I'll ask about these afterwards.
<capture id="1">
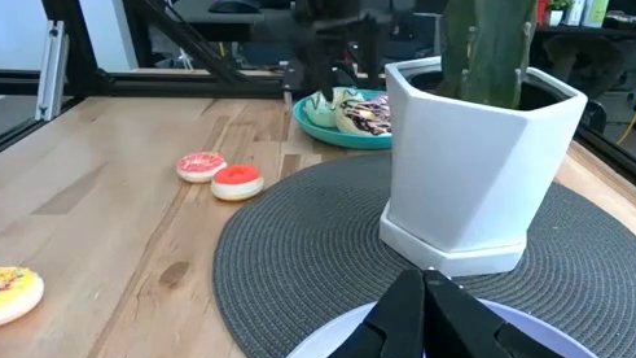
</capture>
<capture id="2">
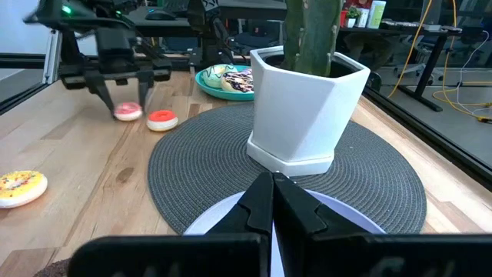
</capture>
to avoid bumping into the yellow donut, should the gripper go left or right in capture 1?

right

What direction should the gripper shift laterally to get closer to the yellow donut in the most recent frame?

left

